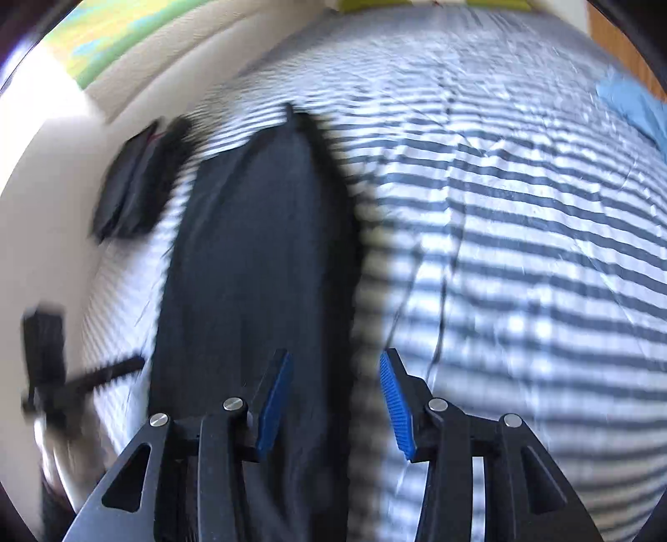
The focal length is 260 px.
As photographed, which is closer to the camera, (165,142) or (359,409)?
(359,409)

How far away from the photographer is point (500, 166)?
6.06 inches

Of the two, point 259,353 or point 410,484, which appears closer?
point 410,484

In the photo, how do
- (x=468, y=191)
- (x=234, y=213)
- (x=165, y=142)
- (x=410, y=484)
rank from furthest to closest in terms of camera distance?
(x=165, y=142)
(x=234, y=213)
(x=468, y=191)
(x=410, y=484)

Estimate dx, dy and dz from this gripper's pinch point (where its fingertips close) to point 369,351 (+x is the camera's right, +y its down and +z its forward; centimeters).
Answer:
(2.0, 0.2, 2.4)

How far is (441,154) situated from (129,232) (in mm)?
464

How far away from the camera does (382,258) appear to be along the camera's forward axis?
0.170 meters

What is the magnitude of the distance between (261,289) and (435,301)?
0.410 feet

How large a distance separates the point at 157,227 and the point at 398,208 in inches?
14.55

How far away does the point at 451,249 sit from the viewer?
6.03 inches

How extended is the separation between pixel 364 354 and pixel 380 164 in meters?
0.152

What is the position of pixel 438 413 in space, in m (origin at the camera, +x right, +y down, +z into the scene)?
(0.035, 0.042, 0.074)

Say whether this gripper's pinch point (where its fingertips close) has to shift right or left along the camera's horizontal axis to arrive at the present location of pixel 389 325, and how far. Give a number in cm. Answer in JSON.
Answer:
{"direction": "right", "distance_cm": 3.2}

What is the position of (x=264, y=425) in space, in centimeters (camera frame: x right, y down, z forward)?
(-2.2, 4.3, 7.0)

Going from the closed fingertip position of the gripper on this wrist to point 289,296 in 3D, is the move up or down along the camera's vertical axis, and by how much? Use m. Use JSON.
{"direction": "up", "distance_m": 0.031}

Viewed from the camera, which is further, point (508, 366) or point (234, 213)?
point (234, 213)

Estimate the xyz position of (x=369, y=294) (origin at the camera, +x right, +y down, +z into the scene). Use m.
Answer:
(0.023, 0.004, 0.166)

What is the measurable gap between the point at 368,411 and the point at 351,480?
0.157 ft

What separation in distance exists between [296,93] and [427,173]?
11.53 inches

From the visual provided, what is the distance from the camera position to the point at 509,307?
0.127m

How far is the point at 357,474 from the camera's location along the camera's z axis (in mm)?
126

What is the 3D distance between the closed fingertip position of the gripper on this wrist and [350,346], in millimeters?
30

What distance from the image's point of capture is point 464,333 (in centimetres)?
13.3

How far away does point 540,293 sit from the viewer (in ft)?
0.393

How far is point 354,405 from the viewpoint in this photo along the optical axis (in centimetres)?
14.4

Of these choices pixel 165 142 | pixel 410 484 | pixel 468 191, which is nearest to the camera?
pixel 410 484

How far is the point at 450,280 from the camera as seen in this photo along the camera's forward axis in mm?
147
